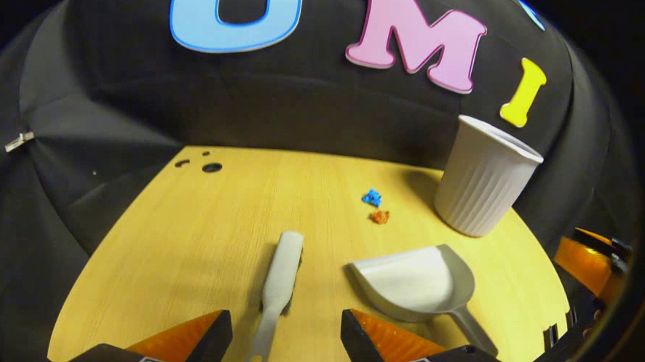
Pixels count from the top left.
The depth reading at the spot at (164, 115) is 52 cm.
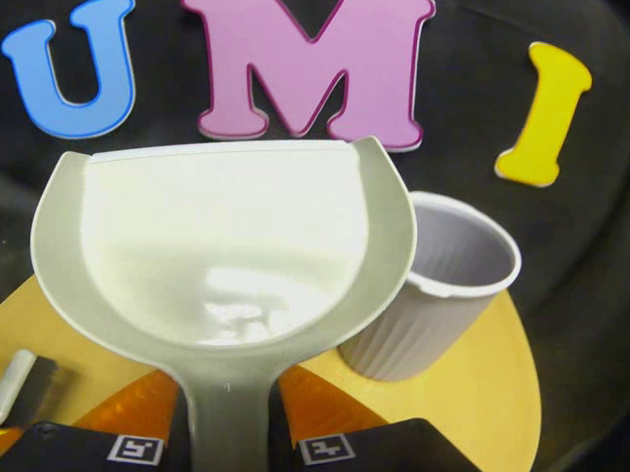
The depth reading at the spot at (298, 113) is 38 cm.
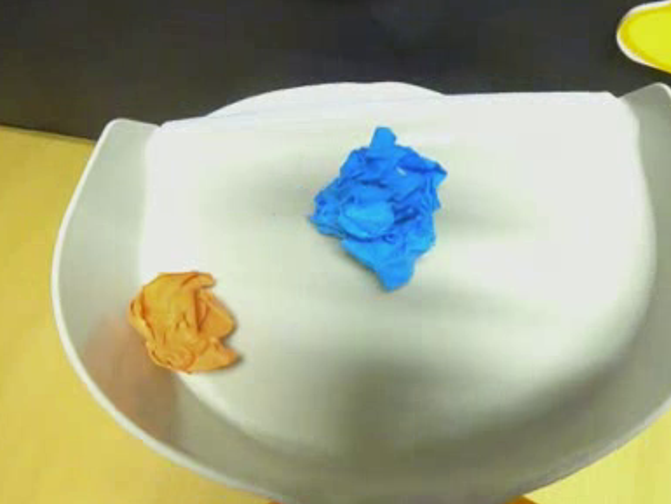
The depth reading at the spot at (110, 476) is 38 cm.
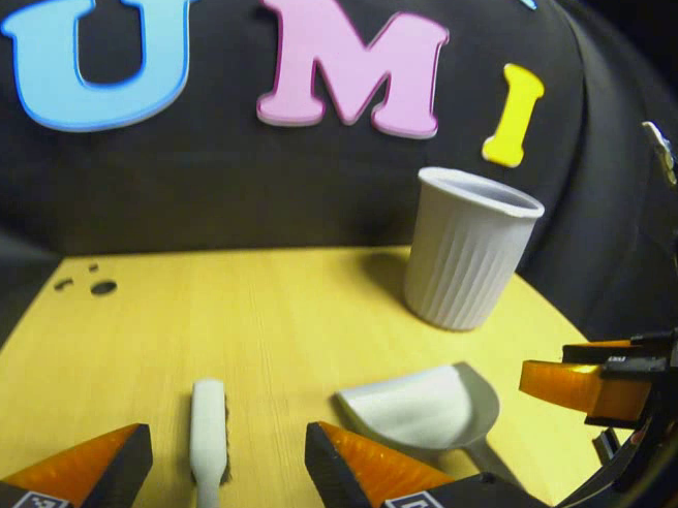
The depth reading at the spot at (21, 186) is 40 cm.
